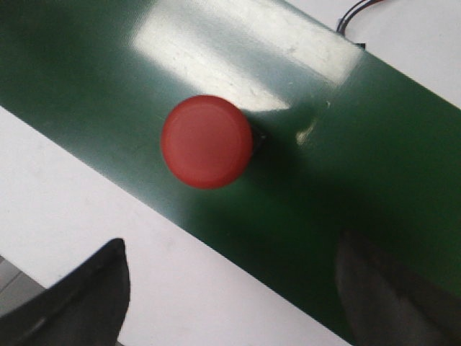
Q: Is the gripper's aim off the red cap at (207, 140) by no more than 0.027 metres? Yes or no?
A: No.
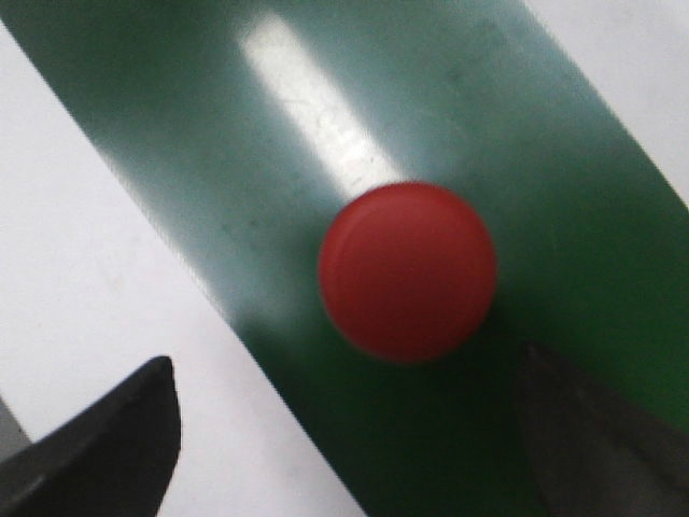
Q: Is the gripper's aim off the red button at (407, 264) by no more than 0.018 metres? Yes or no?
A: No.
